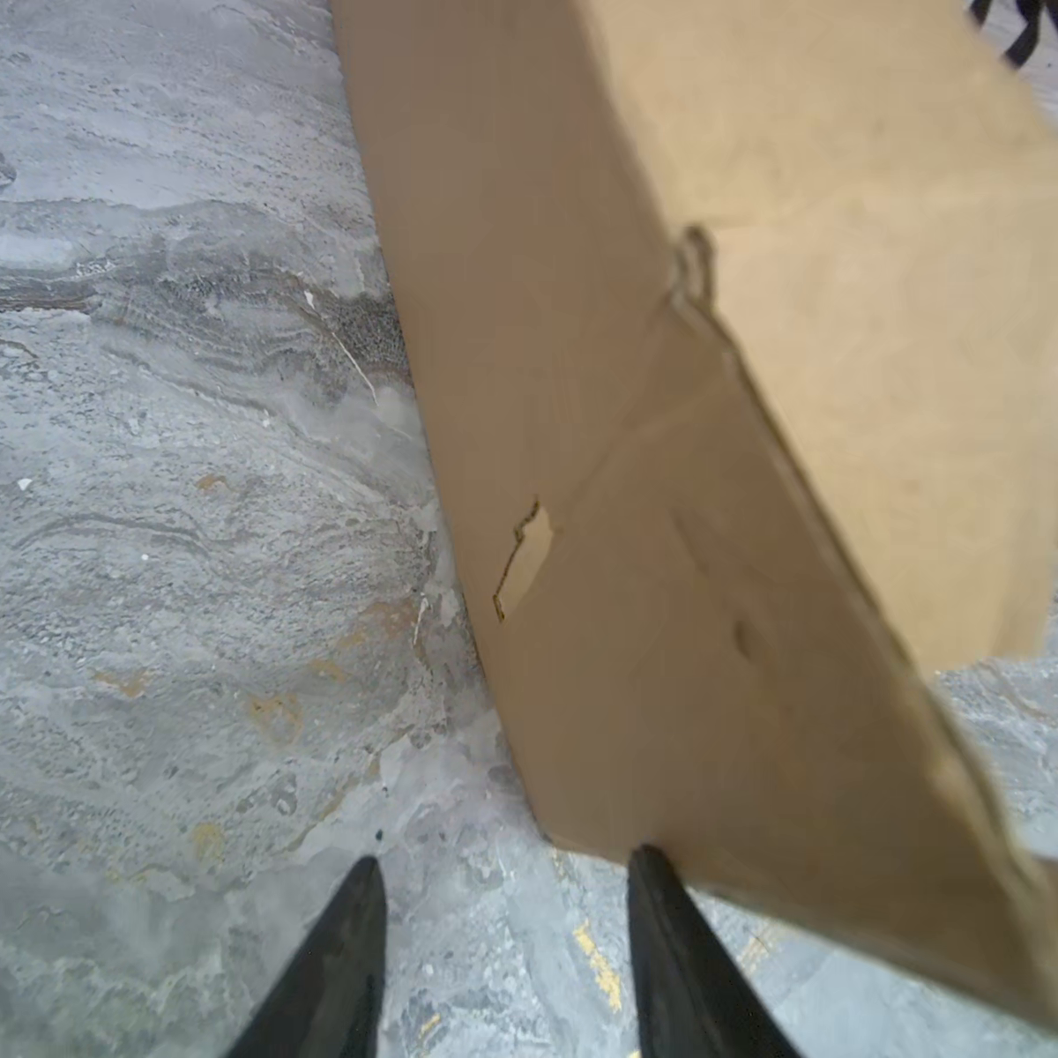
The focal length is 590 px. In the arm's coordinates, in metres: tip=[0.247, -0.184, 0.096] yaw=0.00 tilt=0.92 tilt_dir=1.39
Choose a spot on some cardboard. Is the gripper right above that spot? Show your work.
Cardboard: at (738, 222)
Where the gripper would land: (430, 866)
Offset right in the image ≈ 0.002 m
Offset up in the image ≈ 0.050 m
Image right, in the arm's axes = (cos(yaw), sin(yaw)) = (cos(0.00), sin(0.00)) = (1.000, 0.000)
Image up, in the arm's axes = (-sin(yaw), cos(yaw)) = (0.000, 1.000)
Move = offset right × image right + offset up × image up = 0.002 × (1.000, 0.000) + 0.050 × (0.000, 1.000) = (0.002, 0.050) m
Goal = tip + move = (0.247, -0.184) + (0.002, 0.050) = (0.249, -0.134) m
Length of the move = √(0.002² + 0.050²) = 0.050 m
Lined up (within 0.02 m)? 0.050 ≥ 0.02, so no
